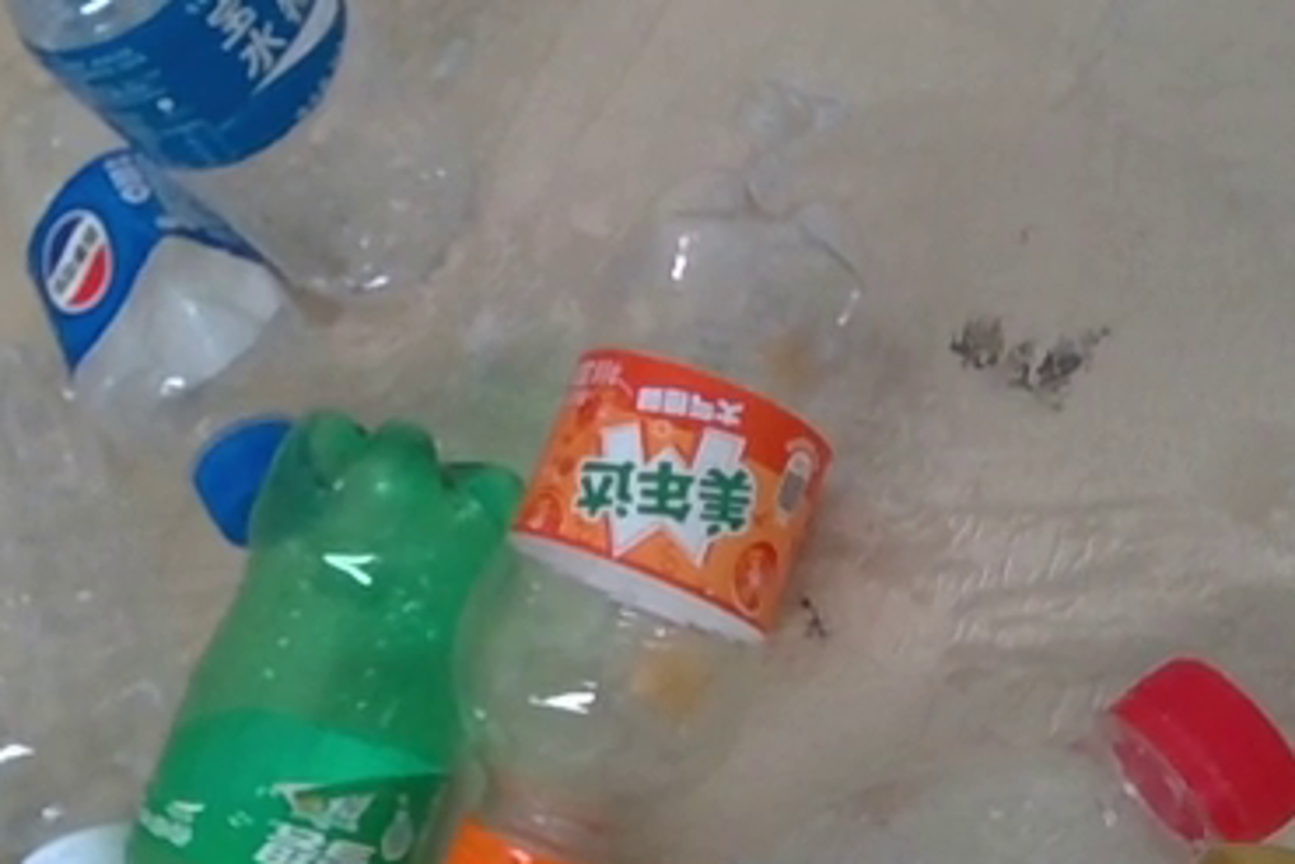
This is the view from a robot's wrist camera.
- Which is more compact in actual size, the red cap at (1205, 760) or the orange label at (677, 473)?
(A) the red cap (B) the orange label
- (A)
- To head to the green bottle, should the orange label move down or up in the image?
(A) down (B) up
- (A)
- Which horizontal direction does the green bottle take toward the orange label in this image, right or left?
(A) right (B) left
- (A)
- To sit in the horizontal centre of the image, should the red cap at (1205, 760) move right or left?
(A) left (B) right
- (A)
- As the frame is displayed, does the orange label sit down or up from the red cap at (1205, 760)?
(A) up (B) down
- (A)
